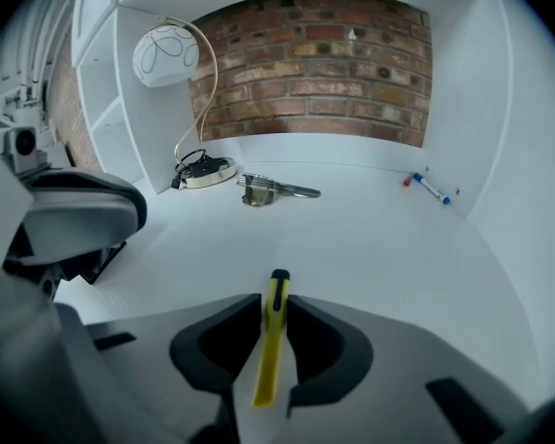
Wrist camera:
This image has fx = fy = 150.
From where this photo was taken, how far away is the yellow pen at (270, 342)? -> 3.6in
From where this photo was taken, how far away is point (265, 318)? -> 4.0in
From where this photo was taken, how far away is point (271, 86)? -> 13.8in
